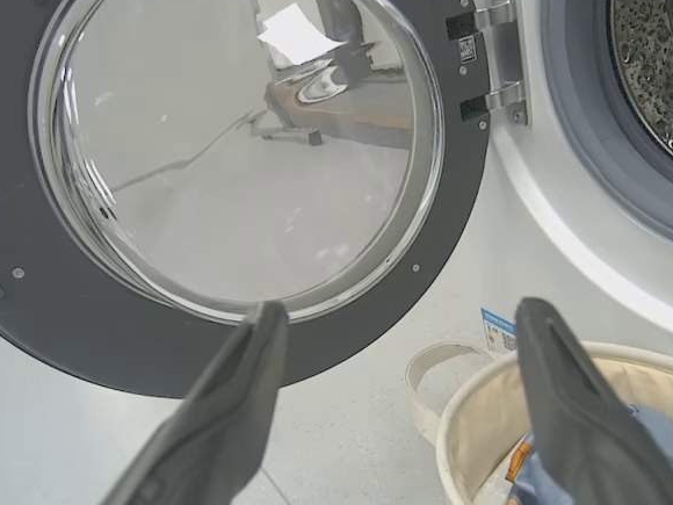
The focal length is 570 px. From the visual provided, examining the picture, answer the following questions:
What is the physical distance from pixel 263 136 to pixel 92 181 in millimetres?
123

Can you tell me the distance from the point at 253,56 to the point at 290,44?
0.092 ft

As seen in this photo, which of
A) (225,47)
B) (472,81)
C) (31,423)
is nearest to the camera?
(225,47)

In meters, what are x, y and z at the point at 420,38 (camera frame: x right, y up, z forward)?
(0.068, 0.176, 0.460)

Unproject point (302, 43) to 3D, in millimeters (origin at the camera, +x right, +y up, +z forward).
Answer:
(-26, 153, 419)

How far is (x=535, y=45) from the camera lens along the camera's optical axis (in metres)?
0.492

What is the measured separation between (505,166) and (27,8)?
428 mm

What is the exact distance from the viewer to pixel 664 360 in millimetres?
490

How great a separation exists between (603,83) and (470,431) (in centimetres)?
34.1

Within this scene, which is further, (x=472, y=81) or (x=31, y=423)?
(x=31, y=423)

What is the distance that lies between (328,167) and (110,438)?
69.4cm

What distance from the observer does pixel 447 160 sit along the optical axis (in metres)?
0.510

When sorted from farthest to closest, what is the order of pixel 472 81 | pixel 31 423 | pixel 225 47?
1. pixel 31 423
2. pixel 472 81
3. pixel 225 47

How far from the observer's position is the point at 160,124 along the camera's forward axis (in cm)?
41.9

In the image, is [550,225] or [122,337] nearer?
[122,337]

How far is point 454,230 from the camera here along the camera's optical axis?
21.47 inches

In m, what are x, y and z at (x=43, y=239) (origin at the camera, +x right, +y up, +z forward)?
(-0.202, 0.009, 0.418)

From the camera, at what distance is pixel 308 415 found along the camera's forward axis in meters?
0.877

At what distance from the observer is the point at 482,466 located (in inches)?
21.08

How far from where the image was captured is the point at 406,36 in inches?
16.44

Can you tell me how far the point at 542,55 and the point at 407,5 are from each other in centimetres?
13.6

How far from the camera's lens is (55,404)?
3.547ft

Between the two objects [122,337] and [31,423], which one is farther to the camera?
[31,423]
